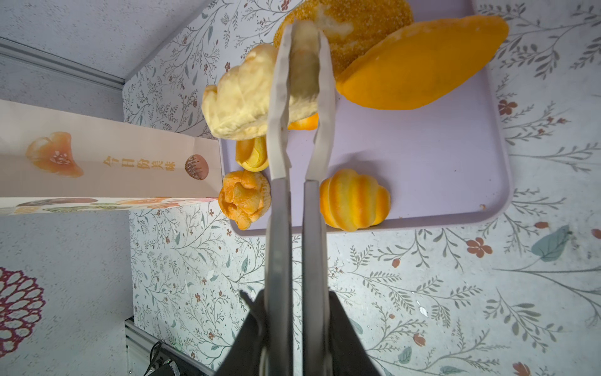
Query: What's the camera depth reading for the lilac tray at [423, 163]? No need to be exact.
Result: 23 cm
Query: What's farther from the viewpoint: the sugared oval loaf at [357, 19] or the smooth oval loaf at [423, 62]?
Result: the sugared oval loaf
Query: Distance of the point at [144, 336] from the lens? No need to be exact.
Result: 61 cm
Query: How far off is the point at [456, 188] from whoever took this picture? No need to be exact.
Result: 21 cm
